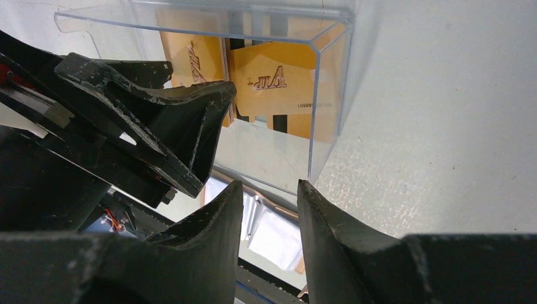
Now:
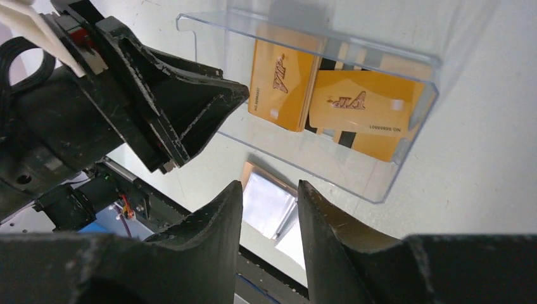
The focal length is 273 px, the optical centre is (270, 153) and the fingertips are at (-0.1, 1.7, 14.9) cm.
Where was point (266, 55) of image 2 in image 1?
[176, 46]
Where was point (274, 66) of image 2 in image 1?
[187, 56]
